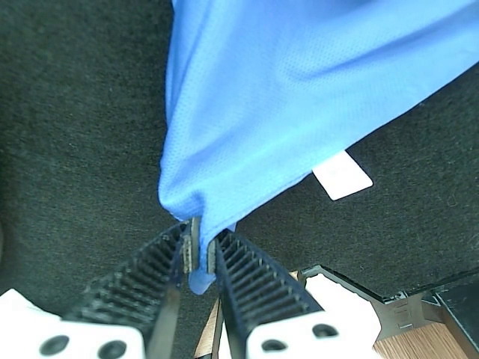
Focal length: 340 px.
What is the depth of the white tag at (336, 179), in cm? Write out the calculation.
Physical size ≈ 2.3 cm
Edge pixels: (323, 188), (359, 166)
Apparent size = sqrt((359 - 323)^2 + (188 - 166)^2) = 42 px
Distance = focal length * physical size / apparent size = 340 * 2.3 / 42 = 18.6 cm
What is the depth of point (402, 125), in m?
0.18
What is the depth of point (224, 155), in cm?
14.5
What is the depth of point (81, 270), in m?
0.21
